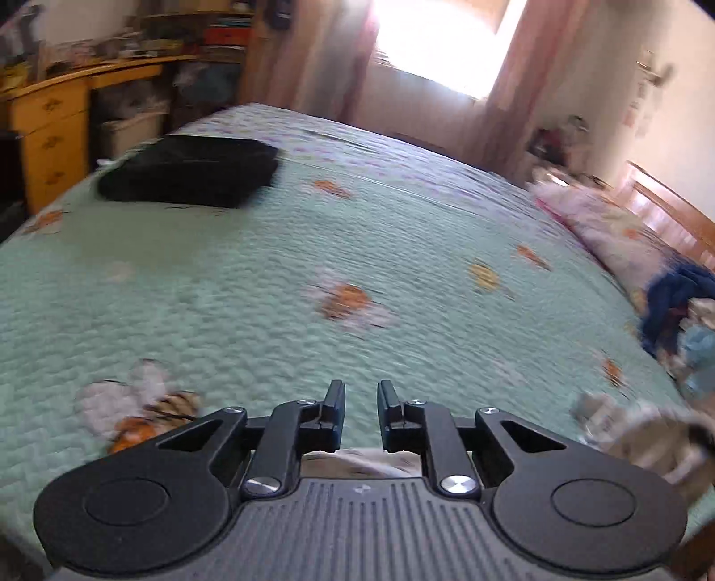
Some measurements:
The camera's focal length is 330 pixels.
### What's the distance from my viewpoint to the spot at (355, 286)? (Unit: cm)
about 48.5 cm

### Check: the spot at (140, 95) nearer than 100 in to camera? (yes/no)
yes

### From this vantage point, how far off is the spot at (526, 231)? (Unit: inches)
about 39.2 in

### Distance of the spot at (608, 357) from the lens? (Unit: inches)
about 22.2 in

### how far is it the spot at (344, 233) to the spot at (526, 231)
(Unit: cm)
about 71.0 cm

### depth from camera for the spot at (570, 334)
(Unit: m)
about 0.581 m

